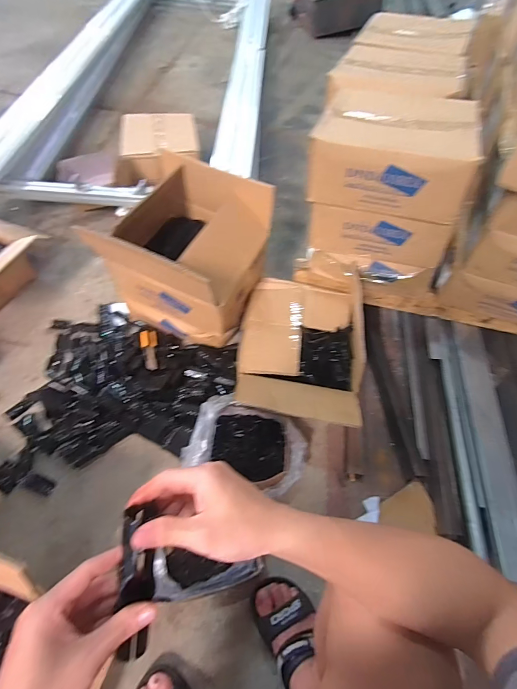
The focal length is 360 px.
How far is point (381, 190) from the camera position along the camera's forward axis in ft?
2.322

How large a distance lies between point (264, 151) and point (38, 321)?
1.127 metres

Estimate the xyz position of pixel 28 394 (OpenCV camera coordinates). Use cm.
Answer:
(-56.3, 12.3, 93.2)

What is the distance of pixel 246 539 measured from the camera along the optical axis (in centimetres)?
32.6

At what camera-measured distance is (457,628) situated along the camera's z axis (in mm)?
322

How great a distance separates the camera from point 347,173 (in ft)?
2.304

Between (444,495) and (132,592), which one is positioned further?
(444,495)

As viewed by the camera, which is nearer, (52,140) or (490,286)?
(490,286)

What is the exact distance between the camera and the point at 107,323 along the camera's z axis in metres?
1.060

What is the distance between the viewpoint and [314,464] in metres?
0.886

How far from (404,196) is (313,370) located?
424 mm

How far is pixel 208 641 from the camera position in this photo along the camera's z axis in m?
0.706

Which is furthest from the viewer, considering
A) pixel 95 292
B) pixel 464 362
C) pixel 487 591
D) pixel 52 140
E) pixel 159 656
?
pixel 52 140

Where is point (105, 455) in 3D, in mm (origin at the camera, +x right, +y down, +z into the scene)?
(-347, 254, 862)

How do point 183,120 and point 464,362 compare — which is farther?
point 183,120

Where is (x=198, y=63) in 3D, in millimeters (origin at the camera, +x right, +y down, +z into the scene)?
(-344, -1648, 2098)

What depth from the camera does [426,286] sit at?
3.072ft

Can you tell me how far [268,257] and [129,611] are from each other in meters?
1.094

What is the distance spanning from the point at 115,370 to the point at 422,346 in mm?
830

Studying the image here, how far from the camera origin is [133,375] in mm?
910

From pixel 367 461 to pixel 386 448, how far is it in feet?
0.271

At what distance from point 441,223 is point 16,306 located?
3.821 ft

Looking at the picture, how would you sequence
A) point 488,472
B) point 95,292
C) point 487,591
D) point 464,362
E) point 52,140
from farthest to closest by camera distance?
point 52,140, point 95,292, point 464,362, point 488,472, point 487,591
